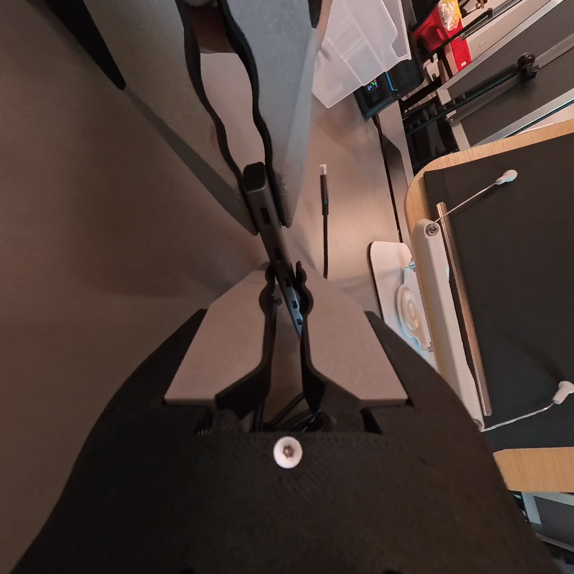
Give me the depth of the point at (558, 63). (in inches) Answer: 19.6 inches
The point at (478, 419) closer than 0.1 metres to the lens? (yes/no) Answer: no
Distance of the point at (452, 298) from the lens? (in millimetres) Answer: 248 millimetres
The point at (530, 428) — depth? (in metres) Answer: 0.230 metres
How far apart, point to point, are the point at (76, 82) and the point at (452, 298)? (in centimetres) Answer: 33.1 centimetres
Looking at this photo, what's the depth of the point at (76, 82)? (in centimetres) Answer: 13.1 centimetres
